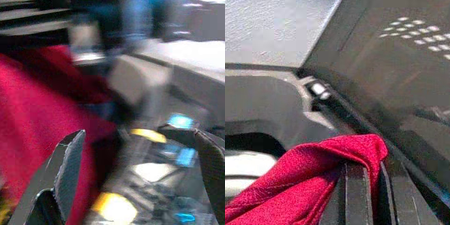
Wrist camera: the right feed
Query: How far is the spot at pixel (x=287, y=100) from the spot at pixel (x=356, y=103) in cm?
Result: 9.3
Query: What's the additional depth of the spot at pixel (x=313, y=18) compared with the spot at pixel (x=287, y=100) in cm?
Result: 13.6
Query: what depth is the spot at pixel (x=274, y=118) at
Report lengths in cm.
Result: 36.7
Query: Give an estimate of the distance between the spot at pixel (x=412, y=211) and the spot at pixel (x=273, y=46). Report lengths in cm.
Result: 44.8
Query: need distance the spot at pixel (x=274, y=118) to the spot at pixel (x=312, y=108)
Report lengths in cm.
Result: 5.2
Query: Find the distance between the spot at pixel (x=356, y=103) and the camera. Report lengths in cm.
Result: 37.7
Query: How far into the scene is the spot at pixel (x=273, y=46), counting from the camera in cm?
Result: 47.8
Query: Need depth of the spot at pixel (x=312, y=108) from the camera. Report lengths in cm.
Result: 37.3
